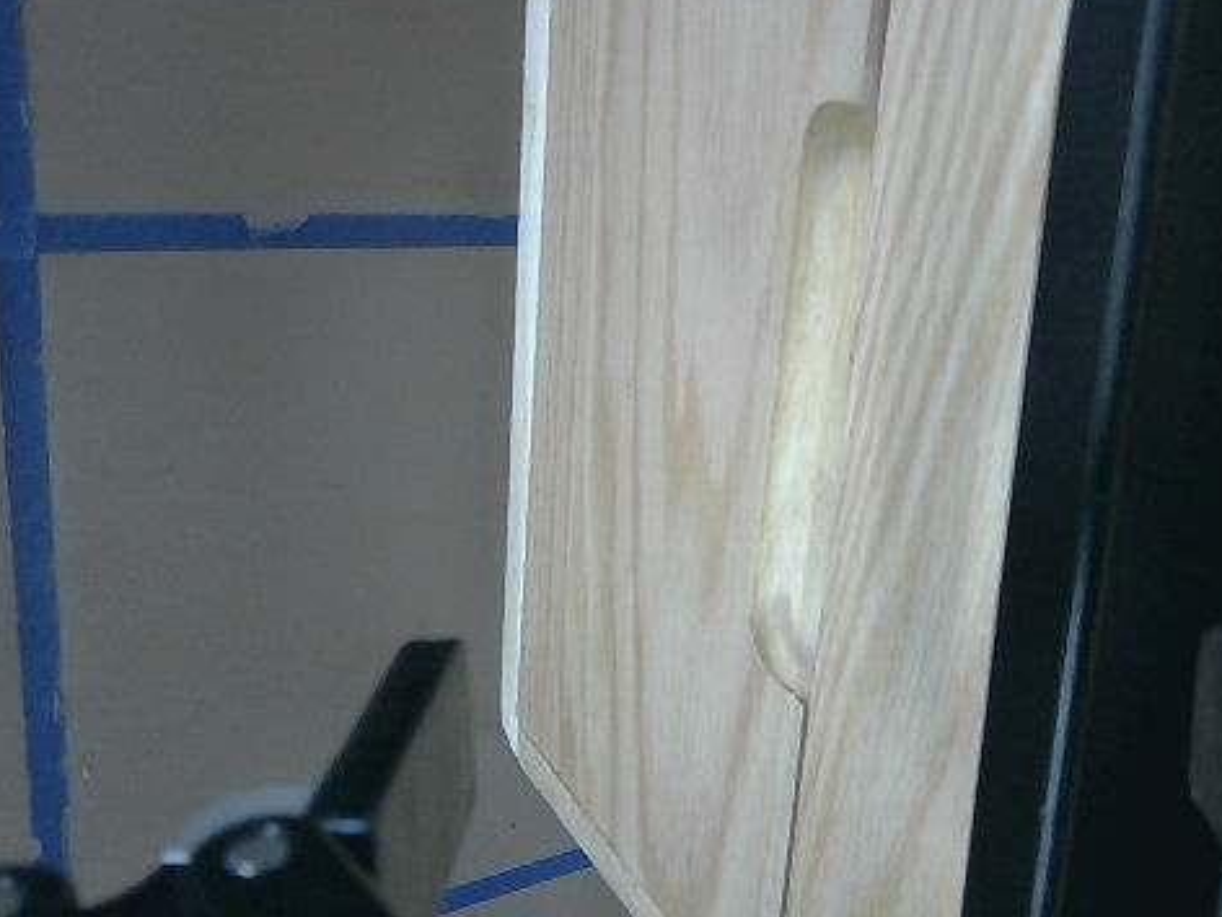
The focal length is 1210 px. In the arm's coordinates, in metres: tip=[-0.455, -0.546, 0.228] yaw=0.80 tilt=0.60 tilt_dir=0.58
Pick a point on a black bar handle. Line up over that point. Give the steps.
Black bar handle: pixel (1137, 410)
Spot straight below the gripper: (348, 297)
Offset right in the picture ≈ 0.025 m
Offset up in the picture ≈ 0.039 m (as if seen from straight overhead; perspective puts the point's pixel below the landing spot)
Picture right, in the arm's axes = (cos(yaw), sin(yaw)) = (cos(0.80), sin(0.80)) = (0.697, 0.717)
Picture up, in the arm's axes = (-sin(yaw), cos(yaw)) = (-0.717, 0.697)
Move = offset right × picture right + offset up × picture up = 0.025 × (0.697, 0.717) + 0.039 × (-0.717, 0.697) = (-0.011, 0.045) m
Target = tip + move = (-0.455, -0.546) + (-0.011, 0.045) = (-0.466, -0.501) m
Length of the move = √((-0.011)² + 0.045²) = 0.046 m
Lined up already (within 0.02 m)? 0.046 ≥ 0.02, so no
